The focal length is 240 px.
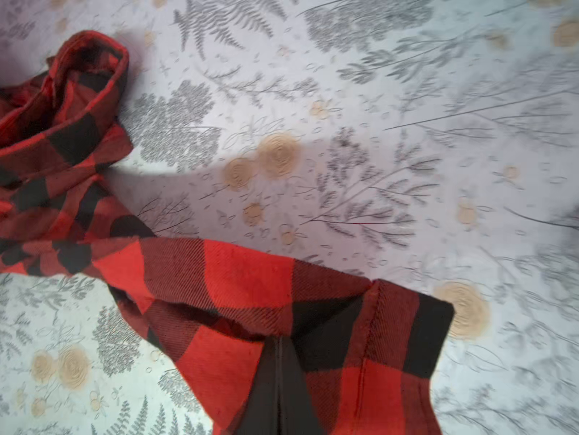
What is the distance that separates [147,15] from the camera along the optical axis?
261 millimetres

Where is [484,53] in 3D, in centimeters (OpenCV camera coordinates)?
(15.5, -12.2, 19.7)

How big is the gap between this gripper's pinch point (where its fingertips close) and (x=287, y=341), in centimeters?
1.1

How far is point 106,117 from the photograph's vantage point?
241mm

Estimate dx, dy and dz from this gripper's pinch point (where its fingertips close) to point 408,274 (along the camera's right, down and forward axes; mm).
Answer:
(97, -7, 99)

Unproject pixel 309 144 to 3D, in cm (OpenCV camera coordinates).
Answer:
(1.7, -6.1, 21.7)

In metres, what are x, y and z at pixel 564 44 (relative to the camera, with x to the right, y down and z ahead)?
(0.205, -0.121, 0.188)

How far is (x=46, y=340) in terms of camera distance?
249 millimetres

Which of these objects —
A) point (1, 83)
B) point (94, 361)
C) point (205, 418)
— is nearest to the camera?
point (205, 418)

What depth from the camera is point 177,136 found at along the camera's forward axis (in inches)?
9.50

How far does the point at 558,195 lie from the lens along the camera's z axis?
181 millimetres

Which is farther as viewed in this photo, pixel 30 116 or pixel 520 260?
pixel 30 116

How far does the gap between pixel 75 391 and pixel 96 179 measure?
20.1 centimetres

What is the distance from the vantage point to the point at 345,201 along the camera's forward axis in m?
0.21

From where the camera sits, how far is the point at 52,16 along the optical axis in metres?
0.29

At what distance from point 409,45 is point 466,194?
126 mm

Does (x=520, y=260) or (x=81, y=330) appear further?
(x=81, y=330)

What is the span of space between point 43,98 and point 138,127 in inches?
4.14

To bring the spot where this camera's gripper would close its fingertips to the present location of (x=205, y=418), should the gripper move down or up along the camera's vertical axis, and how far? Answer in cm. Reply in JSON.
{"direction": "down", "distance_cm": 11.5}

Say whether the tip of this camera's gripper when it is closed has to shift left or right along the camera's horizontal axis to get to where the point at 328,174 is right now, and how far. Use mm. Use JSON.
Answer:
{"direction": "right", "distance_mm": 39}

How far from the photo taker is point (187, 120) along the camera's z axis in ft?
0.79

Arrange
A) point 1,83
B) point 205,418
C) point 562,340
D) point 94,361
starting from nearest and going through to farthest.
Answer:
point 562,340, point 205,418, point 94,361, point 1,83

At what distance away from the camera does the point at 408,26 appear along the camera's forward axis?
209mm

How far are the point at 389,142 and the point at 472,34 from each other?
103 millimetres

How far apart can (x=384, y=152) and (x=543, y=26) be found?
14.5cm

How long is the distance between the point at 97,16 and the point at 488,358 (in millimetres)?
495

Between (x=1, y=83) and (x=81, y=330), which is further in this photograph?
(x=1, y=83)
